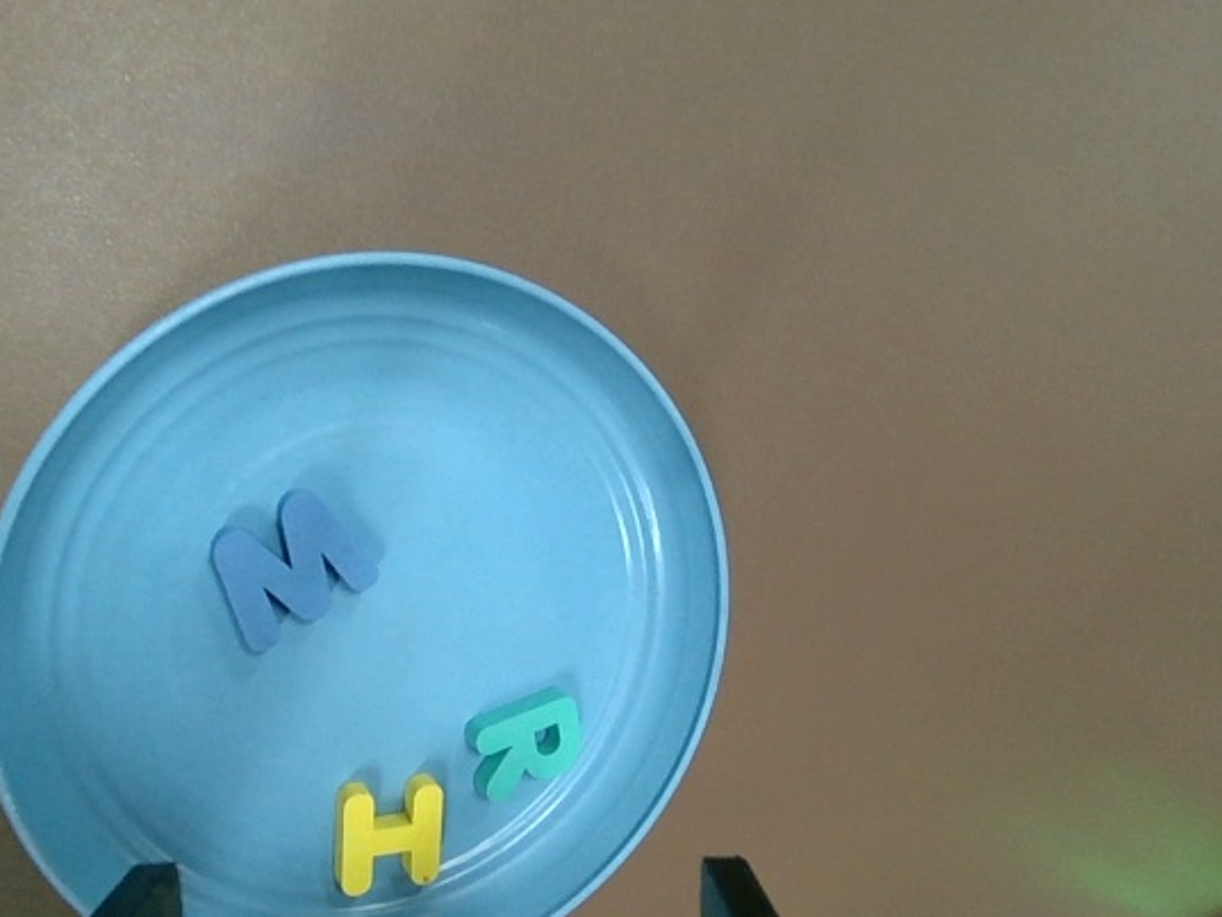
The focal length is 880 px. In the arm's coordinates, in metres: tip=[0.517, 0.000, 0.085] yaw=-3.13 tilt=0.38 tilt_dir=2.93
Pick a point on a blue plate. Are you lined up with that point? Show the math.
Blue plate: pixel (490, 444)
Going straight down, the gripper lands at: (344, 706)
Error right in the image ≈ 0.045 m
Error up in the image ≈ 0.071 m
Image right, in the arm's axes = (cos(yaw), sin(yaw)) = (cos(-3.13), sin(-3.13)) = (-1.000, -0.012)
Image up, in the arm's axes = (-sin(yaw), cos(yaw)) = (0.012, -1.000)
Move = error right × image right + error up × image up = 0.045 × (-1.000, -0.012) + 0.071 × (0.012, -1.000) = (-0.044, -0.072) m
Goal = tip + move = (0.517, 0.000) + (-0.044, -0.072) = (0.473, -0.072) m
Distance to move = √((-0.044)² + (-0.072)²) = 0.084 m
Lined up (within 0.02 m)? 0.084 ≥ 0.02, so no
